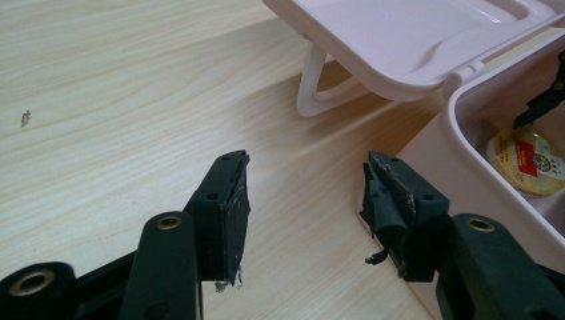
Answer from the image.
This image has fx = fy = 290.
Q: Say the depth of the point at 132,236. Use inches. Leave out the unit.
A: 8.0
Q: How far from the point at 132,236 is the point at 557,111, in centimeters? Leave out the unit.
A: 37.8
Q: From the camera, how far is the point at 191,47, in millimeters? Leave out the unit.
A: 293
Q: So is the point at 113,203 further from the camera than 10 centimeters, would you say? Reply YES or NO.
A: YES
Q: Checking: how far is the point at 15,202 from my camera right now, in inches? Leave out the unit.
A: 7.9
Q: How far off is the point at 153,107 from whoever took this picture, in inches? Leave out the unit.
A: 10.0
